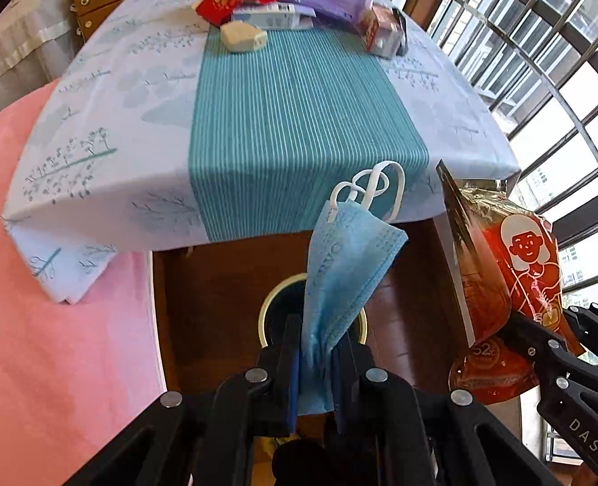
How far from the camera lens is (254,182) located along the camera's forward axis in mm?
225

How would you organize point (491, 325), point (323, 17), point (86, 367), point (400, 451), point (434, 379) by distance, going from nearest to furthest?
point (400, 451) < point (491, 325) < point (86, 367) < point (323, 17) < point (434, 379)

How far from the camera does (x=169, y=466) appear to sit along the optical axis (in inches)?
1.71

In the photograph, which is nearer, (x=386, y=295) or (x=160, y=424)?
(x=160, y=424)

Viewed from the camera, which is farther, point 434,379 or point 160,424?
point 434,379

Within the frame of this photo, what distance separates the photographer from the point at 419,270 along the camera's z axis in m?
0.94

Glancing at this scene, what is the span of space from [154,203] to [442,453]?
0.827 ft

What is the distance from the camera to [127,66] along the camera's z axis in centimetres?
24.2

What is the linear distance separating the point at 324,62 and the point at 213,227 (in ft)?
0.75

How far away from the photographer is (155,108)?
0.22 metres

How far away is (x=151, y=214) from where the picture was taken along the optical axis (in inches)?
9.09

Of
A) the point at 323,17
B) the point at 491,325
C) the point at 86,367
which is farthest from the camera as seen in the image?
the point at 323,17

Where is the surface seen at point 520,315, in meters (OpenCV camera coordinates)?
(0.111, 0.036, 0.102)

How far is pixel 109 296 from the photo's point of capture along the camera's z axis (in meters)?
0.31

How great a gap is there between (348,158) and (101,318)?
356mm

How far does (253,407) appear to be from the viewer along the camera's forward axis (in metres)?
0.07

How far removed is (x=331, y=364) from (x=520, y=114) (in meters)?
2.22

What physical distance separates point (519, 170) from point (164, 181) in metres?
0.42

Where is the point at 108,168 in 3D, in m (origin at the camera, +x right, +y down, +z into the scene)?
(-0.164, -0.065, 0.190)

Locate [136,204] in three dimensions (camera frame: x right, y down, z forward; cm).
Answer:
(-14.4, -3.5, 21.2)

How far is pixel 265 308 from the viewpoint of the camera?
1.902ft

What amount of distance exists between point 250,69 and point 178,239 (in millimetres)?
204

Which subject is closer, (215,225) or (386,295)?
(215,225)
